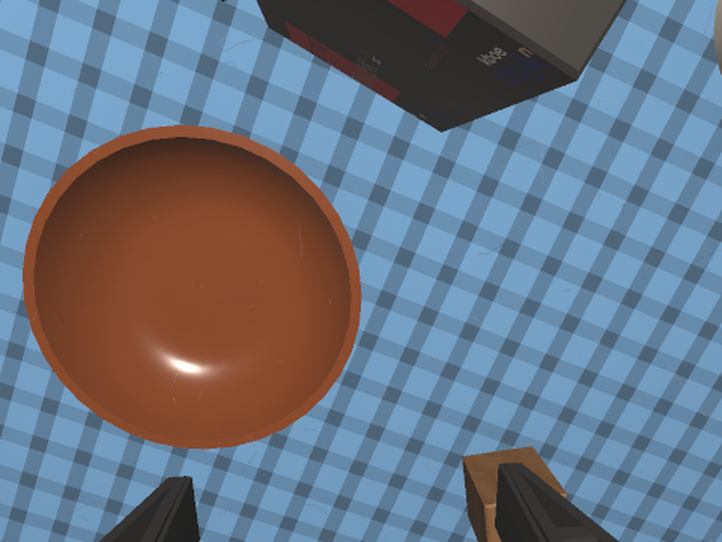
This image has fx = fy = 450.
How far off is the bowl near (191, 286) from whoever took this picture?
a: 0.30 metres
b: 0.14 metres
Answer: b
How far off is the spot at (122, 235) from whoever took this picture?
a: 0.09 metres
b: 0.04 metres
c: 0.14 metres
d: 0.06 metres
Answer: c
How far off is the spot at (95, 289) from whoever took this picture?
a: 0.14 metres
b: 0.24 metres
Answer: a
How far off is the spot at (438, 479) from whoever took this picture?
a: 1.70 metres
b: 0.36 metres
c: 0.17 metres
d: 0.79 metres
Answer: c
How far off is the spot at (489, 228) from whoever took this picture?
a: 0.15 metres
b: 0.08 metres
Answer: a
